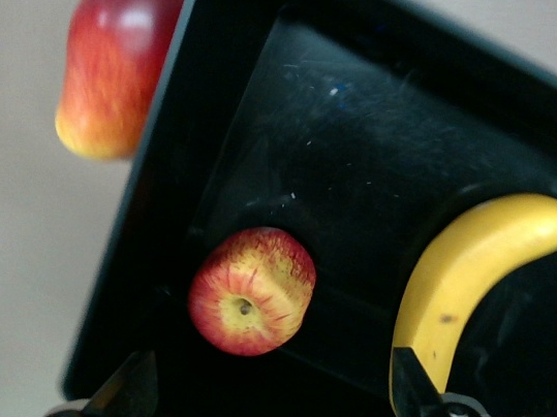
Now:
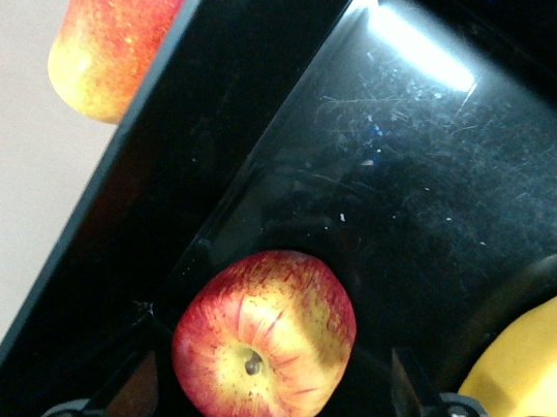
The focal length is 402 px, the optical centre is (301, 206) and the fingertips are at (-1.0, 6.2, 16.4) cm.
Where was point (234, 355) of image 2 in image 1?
[231, 304]
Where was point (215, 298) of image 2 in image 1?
[210, 269]
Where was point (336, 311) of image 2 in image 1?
[297, 263]
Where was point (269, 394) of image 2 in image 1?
[259, 325]
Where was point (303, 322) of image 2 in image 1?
[272, 273]
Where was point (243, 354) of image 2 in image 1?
[237, 302]
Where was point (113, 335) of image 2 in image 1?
[144, 312]
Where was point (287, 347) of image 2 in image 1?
[264, 291]
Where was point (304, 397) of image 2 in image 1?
[282, 321]
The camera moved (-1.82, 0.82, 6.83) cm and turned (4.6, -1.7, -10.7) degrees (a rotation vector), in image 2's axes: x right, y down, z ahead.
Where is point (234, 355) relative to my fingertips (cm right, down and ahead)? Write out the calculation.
In image 1: (231, 304)
Lens distortion: small
Without the rotation = (231, 304) rotated by (-4.6, 1.7, 10.7) degrees = (222, 324)
Shift in y = 324 - 355 = -31 px
Pixels from centre = 324 - 206 = 118 px
Depth = (focal length · move down - pixels from centre · move ahead) / shift = (402 · 0.82 - 118 · 6.83) / (-31) = (329.64 - 805.94) / (-31) = -476.3 / (-31) = 15.4 cm
Right of the camera = (x - centre x) · depth / focal length = (234 - 301) · 15.4 / 402 = -2.6 cm
Down from the camera = (y - centre y) · depth / focal length = (355 - 206) · 15.4 / 402 = 5.7 cm
Offset = (right, down, depth) - fingertips = (-2.6, 5.7, 15.4) - (-1.0, 6.2, 16.4) = (-1.6, -0.5, -1.0) cm
If I closed now, would that point be between the fingertips? yes
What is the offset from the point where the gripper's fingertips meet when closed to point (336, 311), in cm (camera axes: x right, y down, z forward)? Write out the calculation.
In image 1: (297, 263)
Lens distortion: small
Without the rotation = (297, 263) rotated by (-4.6, 1.7, 10.7) degrees = (295, 296)
Shift in x = 295 - 336 = -41 px
Pixels from centre = 295 - 301 = -6 px
Depth = (focal length · move right - pixels from centre · move ahead) / shift = (402 · (-1.82) - (-6) · 6.83) / (-41) = (-731.64 - (-40.98)) / (-41) = -690.66 / (-41) = 16.8 cm
Right of the camera = (x - centre x) · depth / focal length = (336 - 301) · 16.8 / 402 = 1.5 cm
Down from the camera = (y - centre y) · depth / focal length = (311 - 206) · 16.8 / 402 = 4.4 cm
Offset = (right, down, depth) - fingertips = (1.5, 4.4, 16.8) - (-1.0, 6.2, 16.4) = (2.5, -1.8, 0.4) cm
If I closed now, would that point be between the fingertips? maybe
